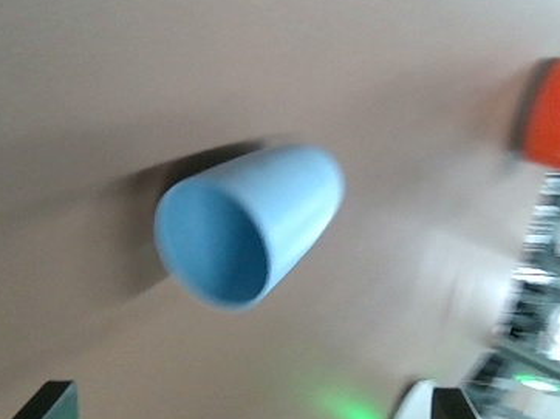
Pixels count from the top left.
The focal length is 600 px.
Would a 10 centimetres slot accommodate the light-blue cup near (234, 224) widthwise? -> Yes.
